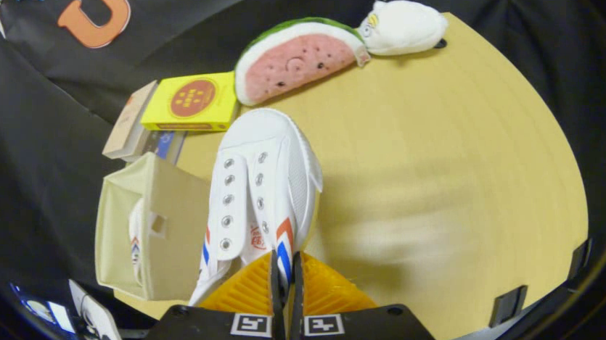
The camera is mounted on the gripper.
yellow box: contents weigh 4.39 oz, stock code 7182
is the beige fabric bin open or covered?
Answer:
open
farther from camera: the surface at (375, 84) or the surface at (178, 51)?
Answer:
the surface at (178, 51)
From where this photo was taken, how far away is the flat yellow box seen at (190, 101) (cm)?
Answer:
51.4cm
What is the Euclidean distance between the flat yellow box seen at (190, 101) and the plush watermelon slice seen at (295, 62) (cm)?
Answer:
29.0cm
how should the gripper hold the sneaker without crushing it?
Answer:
pinch it gently by the edge of the opening and lift it slowly.
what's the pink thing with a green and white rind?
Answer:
a plush watermelon slice
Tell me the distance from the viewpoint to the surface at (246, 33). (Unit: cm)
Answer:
58.2cm
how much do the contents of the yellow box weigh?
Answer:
4.39 oz
